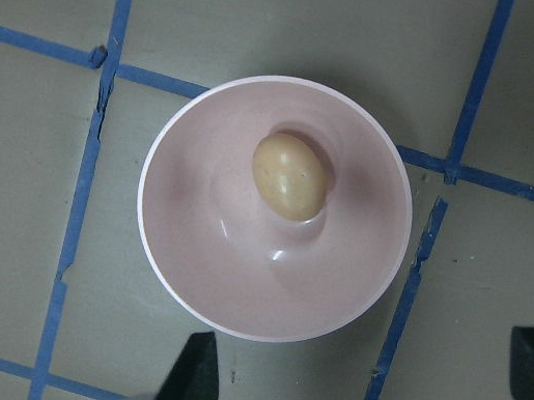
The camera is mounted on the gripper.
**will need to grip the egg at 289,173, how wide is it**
About 4.2 cm.

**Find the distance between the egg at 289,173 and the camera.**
About 28.2 cm.

